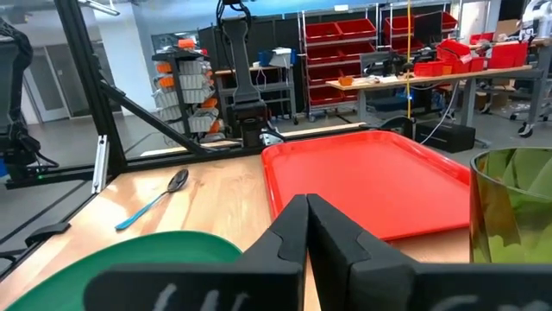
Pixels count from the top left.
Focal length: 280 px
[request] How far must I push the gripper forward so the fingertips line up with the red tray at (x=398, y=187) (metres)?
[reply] Roughly 0.348 m
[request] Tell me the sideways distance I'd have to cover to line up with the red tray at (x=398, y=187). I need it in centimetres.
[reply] 20.3 cm right
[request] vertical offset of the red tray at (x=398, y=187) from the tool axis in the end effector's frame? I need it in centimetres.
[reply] 16.9 cm down
